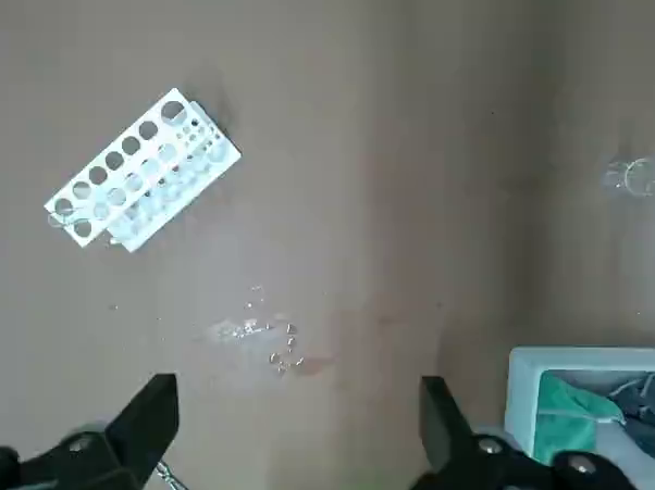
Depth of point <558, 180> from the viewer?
That's 0.623 m.

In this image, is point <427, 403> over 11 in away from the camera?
no

